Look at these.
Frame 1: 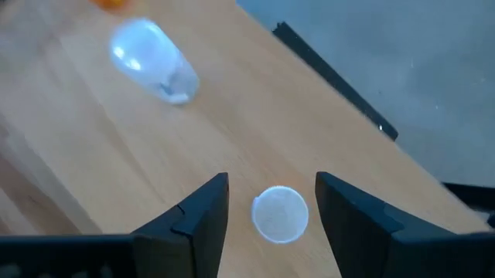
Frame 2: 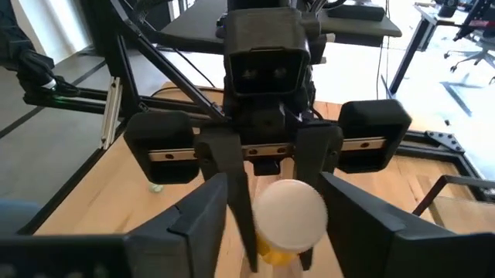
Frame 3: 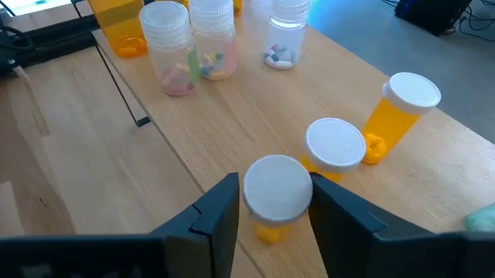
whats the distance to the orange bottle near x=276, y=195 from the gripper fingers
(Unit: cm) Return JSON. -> {"result_cm": 1.8}
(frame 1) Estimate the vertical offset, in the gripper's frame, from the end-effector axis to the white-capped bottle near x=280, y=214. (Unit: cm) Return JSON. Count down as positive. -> {"down_cm": 5.2}
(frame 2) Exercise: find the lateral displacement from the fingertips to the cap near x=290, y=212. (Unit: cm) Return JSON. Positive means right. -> {"right_cm": 0.3}
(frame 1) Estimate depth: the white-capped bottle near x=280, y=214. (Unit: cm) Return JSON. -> {"result_cm": 17.2}
